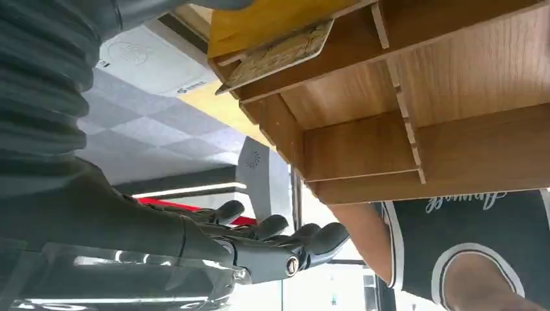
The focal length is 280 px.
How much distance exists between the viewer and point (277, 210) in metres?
1.486

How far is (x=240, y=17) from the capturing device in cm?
17.1

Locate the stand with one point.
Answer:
(256, 171)

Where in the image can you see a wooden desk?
(454, 97)
